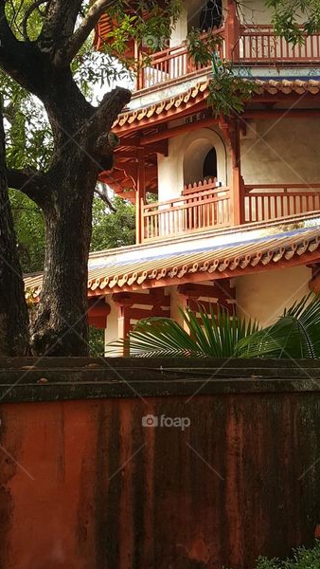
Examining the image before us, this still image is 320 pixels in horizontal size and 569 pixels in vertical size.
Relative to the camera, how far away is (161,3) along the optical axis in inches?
565

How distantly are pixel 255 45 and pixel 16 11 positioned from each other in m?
5.25

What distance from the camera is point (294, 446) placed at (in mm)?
4664

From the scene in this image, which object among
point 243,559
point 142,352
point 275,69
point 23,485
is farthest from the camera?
point 275,69

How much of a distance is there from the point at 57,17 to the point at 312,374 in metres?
4.17

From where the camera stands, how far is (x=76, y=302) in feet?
23.4

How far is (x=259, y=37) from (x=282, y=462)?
38.3 ft

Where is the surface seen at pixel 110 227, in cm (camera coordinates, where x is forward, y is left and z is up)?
(2665, 149, 173)

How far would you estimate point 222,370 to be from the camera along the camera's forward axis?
457 centimetres

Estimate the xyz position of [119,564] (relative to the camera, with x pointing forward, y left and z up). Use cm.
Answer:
(391, 16, -117)

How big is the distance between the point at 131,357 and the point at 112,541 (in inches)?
53.0

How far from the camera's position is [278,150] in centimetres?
1546

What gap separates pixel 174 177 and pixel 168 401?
1317cm

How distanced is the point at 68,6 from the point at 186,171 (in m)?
9.58

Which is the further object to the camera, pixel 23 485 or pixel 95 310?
pixel 95 310

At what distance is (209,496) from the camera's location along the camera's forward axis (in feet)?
14.0

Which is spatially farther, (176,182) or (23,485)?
(176,182)

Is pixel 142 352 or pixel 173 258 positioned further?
pixel 173 258

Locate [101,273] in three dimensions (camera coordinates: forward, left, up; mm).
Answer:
(16276, 1054, 213)

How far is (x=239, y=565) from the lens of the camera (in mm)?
4316

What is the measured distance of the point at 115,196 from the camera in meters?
28.2

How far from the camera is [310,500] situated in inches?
184

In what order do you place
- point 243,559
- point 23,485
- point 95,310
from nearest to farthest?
point 23,485, point 243,559, point 95,310
